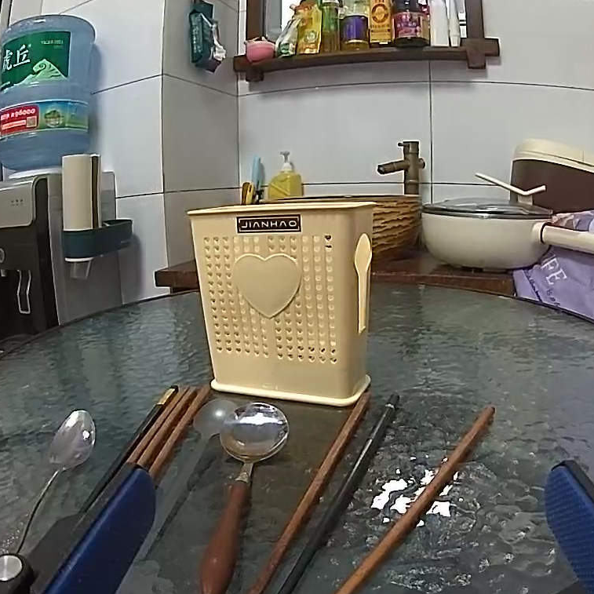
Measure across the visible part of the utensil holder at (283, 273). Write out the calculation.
True size ≈ 15.8 cm
Edge pixels: (281, 203), (281, 398)
Size in pixels = 398 − 203 = 195 px
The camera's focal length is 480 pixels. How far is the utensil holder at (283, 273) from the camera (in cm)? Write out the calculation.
Depth = focal length × true size / size in pixels = 480 × 15.8 / 195 = 38.9 cm
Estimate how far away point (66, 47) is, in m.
0.86
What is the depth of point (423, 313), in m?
0.66
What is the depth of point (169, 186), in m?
1.10
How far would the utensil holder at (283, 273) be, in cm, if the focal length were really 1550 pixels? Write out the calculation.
Depth = focal length × true size / size in pixels = 1550 × 15.8 / 195 = 125.6 cm
